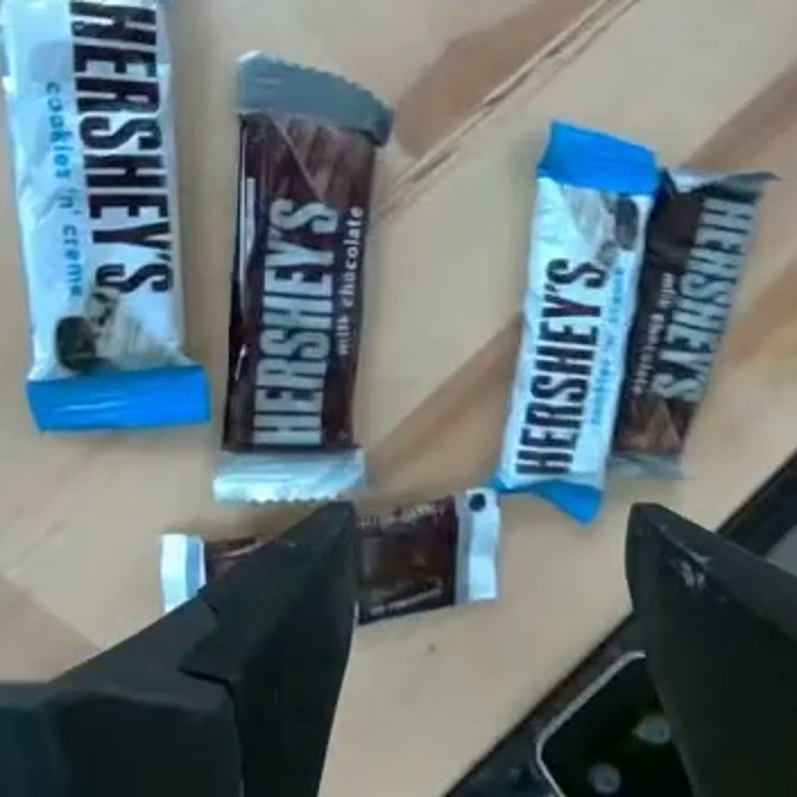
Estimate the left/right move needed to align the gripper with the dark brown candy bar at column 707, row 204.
right: 0.060 m
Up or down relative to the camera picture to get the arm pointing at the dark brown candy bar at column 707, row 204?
up
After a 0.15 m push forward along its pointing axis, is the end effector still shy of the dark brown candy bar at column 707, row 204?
nope
